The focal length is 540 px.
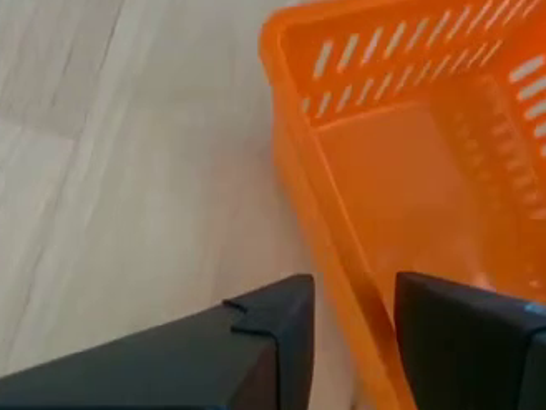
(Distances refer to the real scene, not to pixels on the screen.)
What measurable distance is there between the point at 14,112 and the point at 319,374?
0.116 m

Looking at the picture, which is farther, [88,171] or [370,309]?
[88,171]

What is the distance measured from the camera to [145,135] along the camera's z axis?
6.32 inches

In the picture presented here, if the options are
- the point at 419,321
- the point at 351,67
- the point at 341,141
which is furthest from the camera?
the point at 341,141

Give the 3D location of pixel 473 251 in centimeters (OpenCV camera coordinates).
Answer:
(6.9, 1.6, 18.1)

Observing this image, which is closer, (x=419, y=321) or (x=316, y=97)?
(x=419, y=321)

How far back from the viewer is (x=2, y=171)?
14.9 centimetres

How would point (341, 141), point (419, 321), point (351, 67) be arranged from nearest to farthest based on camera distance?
point (419, 321) < point (351, 67) < point (341, 141)

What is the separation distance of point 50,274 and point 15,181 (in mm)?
27

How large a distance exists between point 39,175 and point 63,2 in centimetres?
5.2

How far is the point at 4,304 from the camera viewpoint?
144 mm

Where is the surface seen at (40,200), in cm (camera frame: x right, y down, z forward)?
(-6.3, -0.1, 15.0)

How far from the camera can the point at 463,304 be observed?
0.238ft

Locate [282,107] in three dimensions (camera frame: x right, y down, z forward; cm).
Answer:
(0.2, -2.0, 11.3)

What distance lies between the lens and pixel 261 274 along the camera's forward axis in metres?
0.162

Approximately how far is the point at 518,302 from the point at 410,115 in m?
0.123

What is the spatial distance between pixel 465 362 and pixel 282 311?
0.026 m

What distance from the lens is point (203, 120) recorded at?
16.6 centimetres

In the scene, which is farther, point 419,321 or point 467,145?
point 467,145

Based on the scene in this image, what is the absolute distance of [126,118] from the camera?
0.160 m

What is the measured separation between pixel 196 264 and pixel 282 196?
1.32 inches

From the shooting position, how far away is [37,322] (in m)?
0.145

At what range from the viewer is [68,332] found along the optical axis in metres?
0.147
